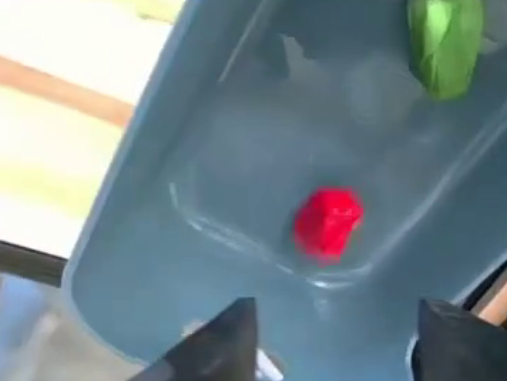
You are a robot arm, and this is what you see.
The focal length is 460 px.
[request] Tell me the gap between the fingertips and the green pepper near 446,33. Reply in plain English.
[reply] Looks like 111 millimetres.
[request] Along the approach axis, how far is the red pepper near 328,219 ahead of the jaws? Reply in plain English.
[reply] Around 106 millimetres to go.
